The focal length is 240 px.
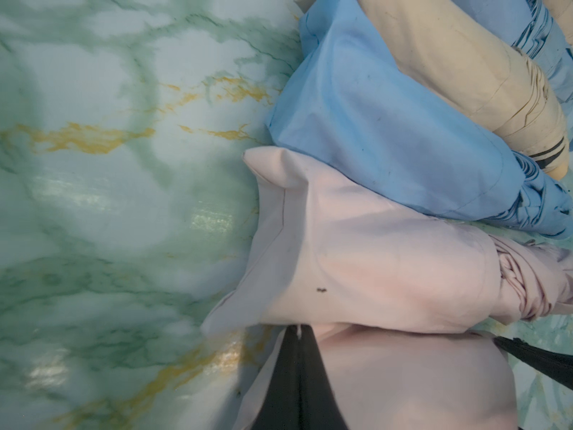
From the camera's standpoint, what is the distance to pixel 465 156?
0.429 ft

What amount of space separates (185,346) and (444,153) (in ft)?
0.516

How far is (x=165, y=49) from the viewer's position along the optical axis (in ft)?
0.343

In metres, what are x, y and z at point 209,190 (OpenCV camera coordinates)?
(-0.036, -0.011, 0.114)

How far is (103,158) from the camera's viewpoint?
0.315 feet

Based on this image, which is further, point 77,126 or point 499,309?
point 499,309

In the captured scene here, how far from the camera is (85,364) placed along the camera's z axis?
0.095 meters

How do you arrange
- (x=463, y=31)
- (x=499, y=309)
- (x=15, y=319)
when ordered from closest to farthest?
(x=15, y=319), (x=463, y=31), (x=499, y=309)

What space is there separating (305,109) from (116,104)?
0.252ft

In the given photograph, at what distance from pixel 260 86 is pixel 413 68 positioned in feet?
0.296

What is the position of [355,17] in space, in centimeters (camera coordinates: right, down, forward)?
(2.9, -7.9, 9.8)

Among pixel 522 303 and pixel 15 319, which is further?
pixel 522 303

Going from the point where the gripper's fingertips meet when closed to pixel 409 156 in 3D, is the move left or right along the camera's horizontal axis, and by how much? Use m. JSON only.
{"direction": "right", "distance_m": 0.065}

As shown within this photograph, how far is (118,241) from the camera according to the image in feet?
0.324

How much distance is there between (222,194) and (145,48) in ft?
0.217

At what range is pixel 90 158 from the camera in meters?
0.094

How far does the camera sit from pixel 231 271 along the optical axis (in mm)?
119

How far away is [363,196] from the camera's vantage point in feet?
0.381

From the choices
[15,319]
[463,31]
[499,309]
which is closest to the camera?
[15,319]

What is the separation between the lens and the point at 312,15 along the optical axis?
10.3 cm

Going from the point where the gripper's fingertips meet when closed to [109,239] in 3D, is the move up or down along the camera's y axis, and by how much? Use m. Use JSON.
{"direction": "up", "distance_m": 0.037}

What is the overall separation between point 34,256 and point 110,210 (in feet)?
0.086

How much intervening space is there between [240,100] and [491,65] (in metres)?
0.159

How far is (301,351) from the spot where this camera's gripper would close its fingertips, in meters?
0.019

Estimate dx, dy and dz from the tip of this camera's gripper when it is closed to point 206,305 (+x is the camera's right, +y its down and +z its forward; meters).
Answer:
(-0.040, -0.007, 0.016)

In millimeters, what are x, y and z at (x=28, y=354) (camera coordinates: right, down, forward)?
(-89, 45, 88)

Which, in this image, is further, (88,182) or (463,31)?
(463,31)
